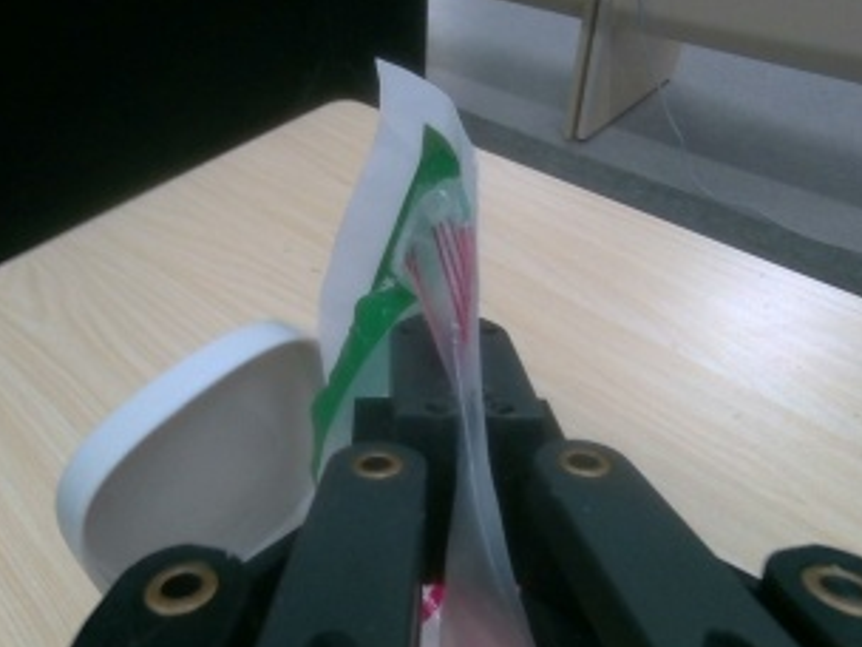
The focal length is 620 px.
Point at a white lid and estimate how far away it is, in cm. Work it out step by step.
Pixel: (188, 472)
Edges: (74, 553), (312, 394)
Apparent span = sqrt((312 - 74)^2 + (553 - 394)^2) = 286 px
True span: about 6.6 cm
Distance = focal length * true span / apparent span = 620 * 6.6 / 286 = 14.3 cm
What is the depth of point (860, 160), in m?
1.727
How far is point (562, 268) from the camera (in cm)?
42.6
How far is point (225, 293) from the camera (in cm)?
42.6
